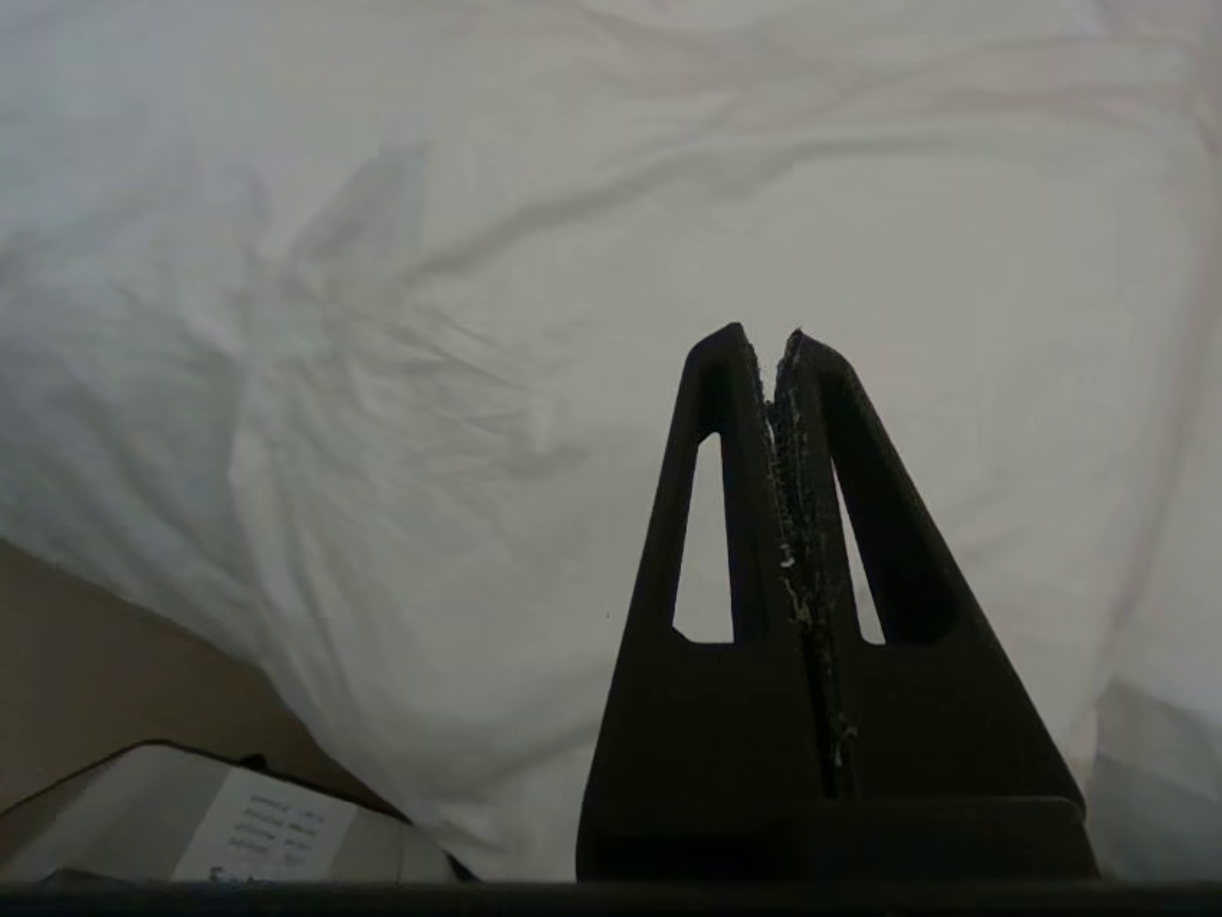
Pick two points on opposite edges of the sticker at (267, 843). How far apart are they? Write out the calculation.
True span ≈ 9.0 cm
Endpoints: (202, 822), (329, 864)
Span in pixels = √((329 − 202)² + (864 − 822)²) = 134 px
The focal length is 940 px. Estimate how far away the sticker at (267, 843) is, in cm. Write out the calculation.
Distance = focal length × true span ÷ span in pixels = 940 × 9.0 ÷ 134 = 63.1 cm
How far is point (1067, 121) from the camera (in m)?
0.502
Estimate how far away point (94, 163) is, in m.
0.540
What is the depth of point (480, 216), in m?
0.454
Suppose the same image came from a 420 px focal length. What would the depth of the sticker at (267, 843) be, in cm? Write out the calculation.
Distance = focal length × true span ÷ span in pixels = 420 × 9.0 ÷ 134 = 28.2 cm
